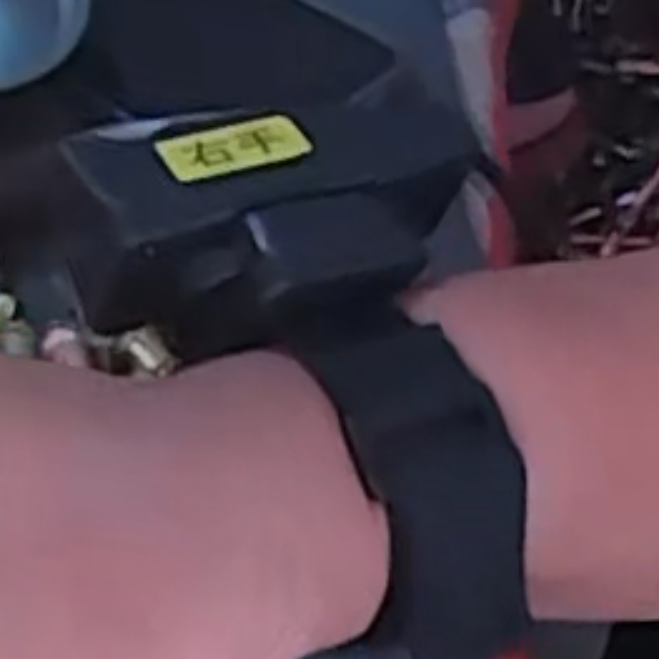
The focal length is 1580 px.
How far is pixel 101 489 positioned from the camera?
21.5 centimetres

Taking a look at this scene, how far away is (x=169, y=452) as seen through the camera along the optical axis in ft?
0.742

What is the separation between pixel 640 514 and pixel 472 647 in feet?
0.118

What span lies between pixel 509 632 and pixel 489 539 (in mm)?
18

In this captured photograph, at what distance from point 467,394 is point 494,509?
0.019 meters

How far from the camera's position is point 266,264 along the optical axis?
0.822 feet

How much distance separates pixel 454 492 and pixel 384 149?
0.070 metres

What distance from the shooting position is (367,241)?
0.863 ft

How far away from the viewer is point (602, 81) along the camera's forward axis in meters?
1.153

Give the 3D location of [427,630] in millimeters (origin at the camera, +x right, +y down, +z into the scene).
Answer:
(16, 48, 254)

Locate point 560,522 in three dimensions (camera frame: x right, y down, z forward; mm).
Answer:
(38, 32, 258)

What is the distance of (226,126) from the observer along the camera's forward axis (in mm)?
269

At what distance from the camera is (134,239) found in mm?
253

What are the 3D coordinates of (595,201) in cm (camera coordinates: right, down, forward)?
(19.1, -9.2, 112.6)

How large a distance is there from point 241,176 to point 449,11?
0.319 meters

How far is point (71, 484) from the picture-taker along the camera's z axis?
0.214 meters

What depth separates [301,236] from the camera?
10.08 inches
